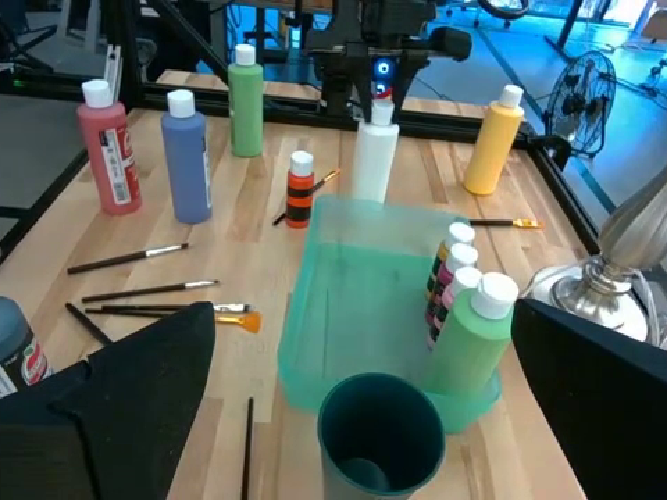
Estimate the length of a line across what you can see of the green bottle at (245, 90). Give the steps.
Real span ≈ 16.3 cm
Edge pixels: (245, 45), (245, 156)
Apparent span = 156 - 45 = 111 px
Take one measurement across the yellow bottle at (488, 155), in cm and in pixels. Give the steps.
Real span ≈ 16.6 cm
Edge pixels: (473, 193), (516, 86)
Apparent span = √((516 - 473)² + (193 - 86)²) = 115 px
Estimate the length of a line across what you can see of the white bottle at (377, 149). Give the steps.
Real span ≈ 4.6 cm
Edge pixels: (356, 146), (393, 152)
Apparent span = √((393 - 356)² + (152 - 146)²) = 37 px
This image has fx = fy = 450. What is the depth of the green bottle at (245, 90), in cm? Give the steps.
Distance = focal length × real span / apparent span = 450 × 16.3 / 111 = 66.1 cm
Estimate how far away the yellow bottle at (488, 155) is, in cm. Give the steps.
Distance = focal length × real span / apparent span = 450 × 16.6 / 115 = 65.0 cm
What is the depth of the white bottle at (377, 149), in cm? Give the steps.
Distance = focal length × real span / apparent span = 450 × 4.6 / 37 = 55.9 cm
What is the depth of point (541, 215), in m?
0.679
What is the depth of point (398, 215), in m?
0.550
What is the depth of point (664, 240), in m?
0.398
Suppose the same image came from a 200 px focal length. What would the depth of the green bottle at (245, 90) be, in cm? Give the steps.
Distance = focal length × real span / apparent span = 200 × 16.3 / 111 = 29.4 cm
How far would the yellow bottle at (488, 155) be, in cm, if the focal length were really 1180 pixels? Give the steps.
Distance = focal length × real span / apparent span = 1180 × 16.6 / 115 = 170.3 cm
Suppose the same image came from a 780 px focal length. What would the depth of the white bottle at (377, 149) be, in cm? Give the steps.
Distance = focal length × real span / apparent span = 780 × 4.6 / 37 = 97.0 cm
